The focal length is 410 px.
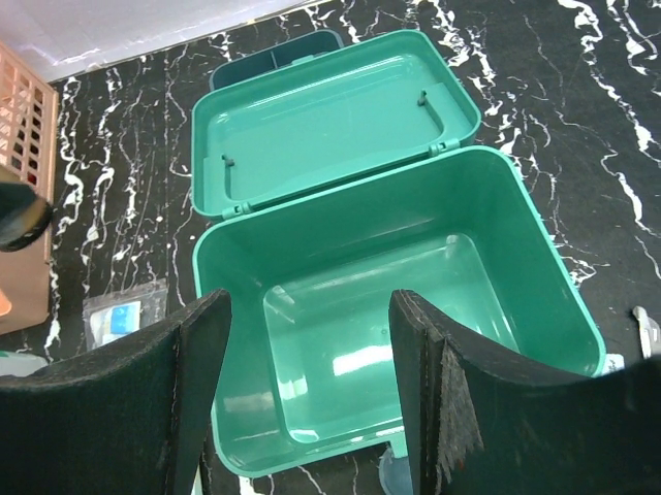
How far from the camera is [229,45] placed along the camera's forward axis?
51.7 centimetres

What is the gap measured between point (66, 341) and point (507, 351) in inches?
17.41

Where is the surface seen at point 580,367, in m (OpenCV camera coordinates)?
(0.138, 0.064, 0.223)

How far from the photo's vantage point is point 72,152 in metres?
0.496

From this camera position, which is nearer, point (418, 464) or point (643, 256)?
point (418, 464)

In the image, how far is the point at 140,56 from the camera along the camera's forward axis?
0.540 m

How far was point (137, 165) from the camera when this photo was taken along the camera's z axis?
1.542 feet

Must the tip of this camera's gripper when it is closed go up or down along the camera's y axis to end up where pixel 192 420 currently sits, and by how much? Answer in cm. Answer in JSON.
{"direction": "down", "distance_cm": 2.7}

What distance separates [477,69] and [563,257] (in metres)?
0.224

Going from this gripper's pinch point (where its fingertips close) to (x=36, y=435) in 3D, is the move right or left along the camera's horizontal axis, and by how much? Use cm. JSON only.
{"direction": "left", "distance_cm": 3.0}

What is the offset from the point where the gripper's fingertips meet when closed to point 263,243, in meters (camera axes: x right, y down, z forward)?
(-0.043, -0.022, 0.161)

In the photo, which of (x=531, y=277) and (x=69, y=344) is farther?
(x=69, y=344)

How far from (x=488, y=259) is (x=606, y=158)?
15.6 centimetres

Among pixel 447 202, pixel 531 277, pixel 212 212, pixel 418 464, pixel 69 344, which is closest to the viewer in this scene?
pixel 418 464

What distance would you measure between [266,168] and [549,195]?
10.16 inches

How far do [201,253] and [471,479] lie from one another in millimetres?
230

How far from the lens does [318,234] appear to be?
0.319 meters

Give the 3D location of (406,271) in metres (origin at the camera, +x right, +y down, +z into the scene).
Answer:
(0.068, 0.018, 0.366)

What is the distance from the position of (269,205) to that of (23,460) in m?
0.240

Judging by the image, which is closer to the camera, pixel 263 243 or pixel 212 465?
pixel 263 243

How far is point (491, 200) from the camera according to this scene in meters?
0.299

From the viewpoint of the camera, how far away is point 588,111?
396 millimetres

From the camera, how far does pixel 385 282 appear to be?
0.366 metres

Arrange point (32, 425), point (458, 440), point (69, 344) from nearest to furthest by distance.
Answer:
point (32, 425) < point (458, 440) < point (69, 344)

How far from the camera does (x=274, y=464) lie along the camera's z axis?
22.9 cm

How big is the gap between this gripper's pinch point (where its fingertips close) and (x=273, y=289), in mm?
236

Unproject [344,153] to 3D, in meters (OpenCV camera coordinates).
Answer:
(0.011, -0.078, 0.324)
